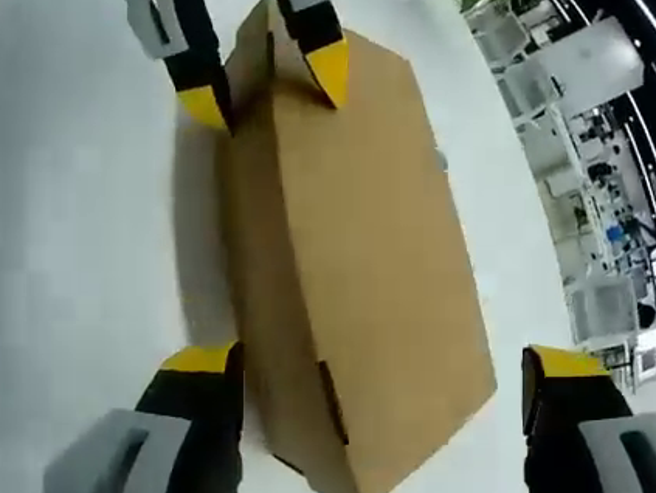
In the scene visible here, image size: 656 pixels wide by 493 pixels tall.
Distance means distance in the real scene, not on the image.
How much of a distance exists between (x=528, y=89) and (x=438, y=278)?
3.021m

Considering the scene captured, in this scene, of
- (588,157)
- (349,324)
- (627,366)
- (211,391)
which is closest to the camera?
(211,391)

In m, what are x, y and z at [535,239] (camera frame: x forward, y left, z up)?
(0.657, -0.484, 0.003)

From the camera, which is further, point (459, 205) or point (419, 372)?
point (459, 205)

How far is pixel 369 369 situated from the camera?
0.466 ft

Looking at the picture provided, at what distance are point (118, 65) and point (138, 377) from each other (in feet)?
0.688

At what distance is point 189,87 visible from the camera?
0.472 feet

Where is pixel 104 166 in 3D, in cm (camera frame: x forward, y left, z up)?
(16.8, 14.4, 4.4)

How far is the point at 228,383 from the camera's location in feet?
0.285

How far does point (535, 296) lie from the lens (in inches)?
22.47

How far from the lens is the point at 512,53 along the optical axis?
2.295m

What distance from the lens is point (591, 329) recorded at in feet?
5.596

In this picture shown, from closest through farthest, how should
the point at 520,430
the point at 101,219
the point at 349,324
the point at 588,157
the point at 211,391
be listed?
the point at 211,391 < the point at 349,324 < the point at 101,219 < the point at 520,430 < the point at 588,157

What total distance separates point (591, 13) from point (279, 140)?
630.5 centimetres

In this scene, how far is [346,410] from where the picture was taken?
12.8 centimetres

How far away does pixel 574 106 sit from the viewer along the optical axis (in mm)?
3793

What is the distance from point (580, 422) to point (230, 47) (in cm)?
33.2

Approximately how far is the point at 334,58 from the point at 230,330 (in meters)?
0.171

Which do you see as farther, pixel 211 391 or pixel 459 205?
pixel 459 205

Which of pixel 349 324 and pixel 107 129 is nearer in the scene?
pixel 349 324

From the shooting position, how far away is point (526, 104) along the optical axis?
221.4cm

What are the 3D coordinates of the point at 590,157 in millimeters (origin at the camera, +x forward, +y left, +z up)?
(4036, -4380, 1376)

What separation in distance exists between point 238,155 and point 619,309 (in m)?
2.455
